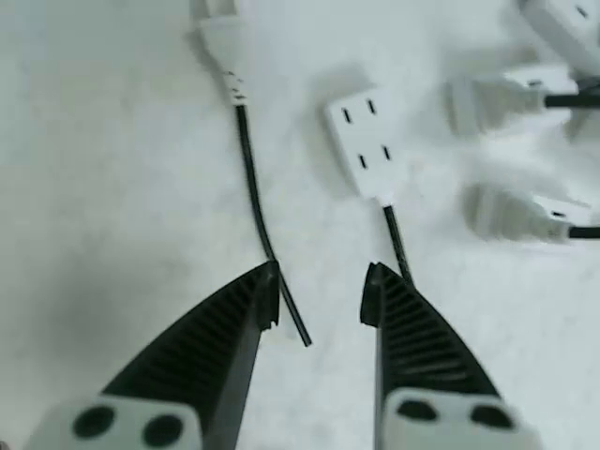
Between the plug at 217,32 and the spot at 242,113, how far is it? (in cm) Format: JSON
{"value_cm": 4.1}
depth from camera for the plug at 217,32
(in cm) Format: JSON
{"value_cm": 21.2}
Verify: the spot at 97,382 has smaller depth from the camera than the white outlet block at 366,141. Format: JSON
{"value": false}
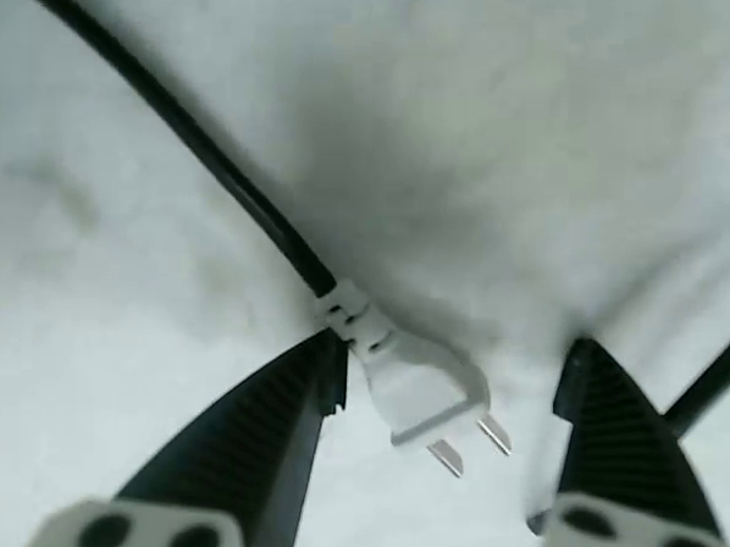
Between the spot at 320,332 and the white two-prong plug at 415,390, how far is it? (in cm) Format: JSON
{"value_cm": 2.4}
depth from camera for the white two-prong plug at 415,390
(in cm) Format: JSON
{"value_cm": 11.9}
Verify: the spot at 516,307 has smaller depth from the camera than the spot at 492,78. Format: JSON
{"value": false}
